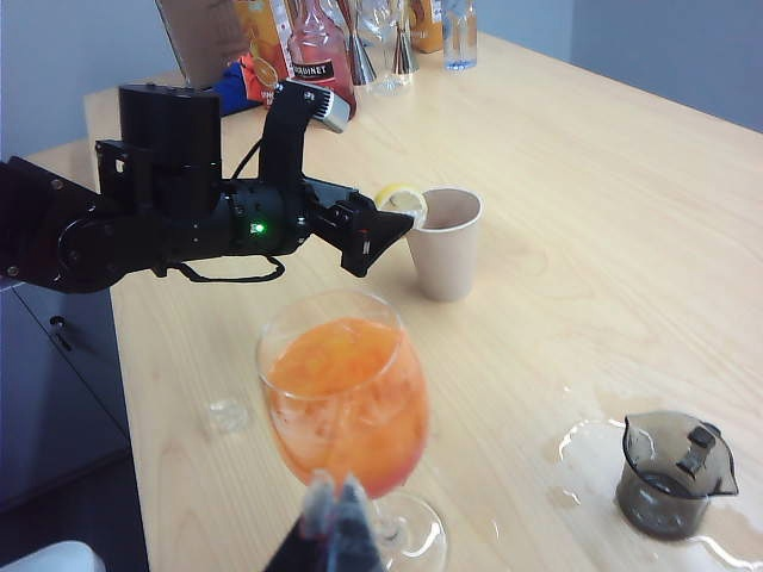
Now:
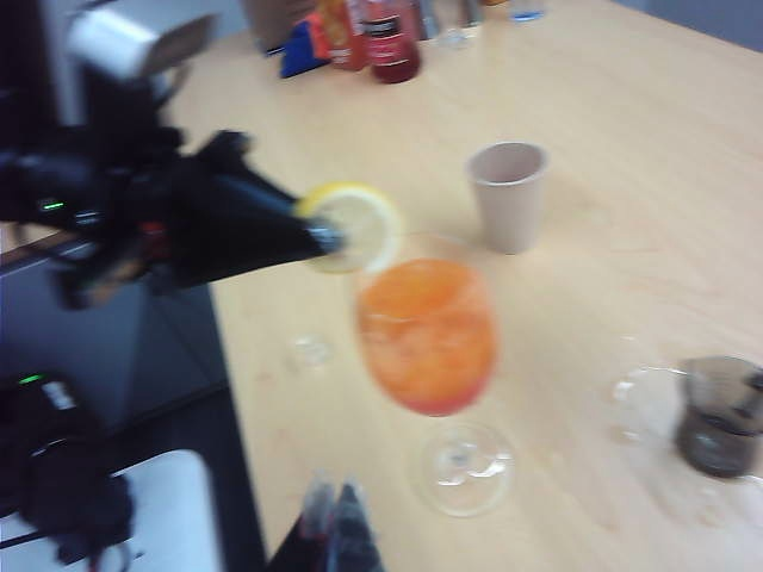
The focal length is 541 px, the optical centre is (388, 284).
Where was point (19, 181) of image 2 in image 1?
moved
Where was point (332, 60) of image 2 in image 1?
[265, 101]
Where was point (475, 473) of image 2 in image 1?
[408, 553]
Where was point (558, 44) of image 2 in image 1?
[489, 93]
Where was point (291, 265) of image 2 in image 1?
[210, 317]
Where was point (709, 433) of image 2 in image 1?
[654, 494]
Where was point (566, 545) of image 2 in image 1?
out of view
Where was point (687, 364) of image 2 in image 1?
[628, 417]
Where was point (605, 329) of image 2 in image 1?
[542, 381]
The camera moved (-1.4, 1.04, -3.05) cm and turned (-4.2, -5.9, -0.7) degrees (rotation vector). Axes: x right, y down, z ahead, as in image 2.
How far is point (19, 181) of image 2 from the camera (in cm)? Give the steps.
Same point in image 1: it moved, so can't triangulate
Depth by eye: about 25.9 cm
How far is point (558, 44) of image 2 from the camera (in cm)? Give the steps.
Same point in image 1: (489, 93)
Lens distortion: small
Corrected for the turn = (489, 93) rotated by (4.2, 5.9, 0.7) degrees = (555, 43)
Disparity in x = 555 - 558 = -3 px, too small to triangulate
Depth by eye: about 88.5 cm
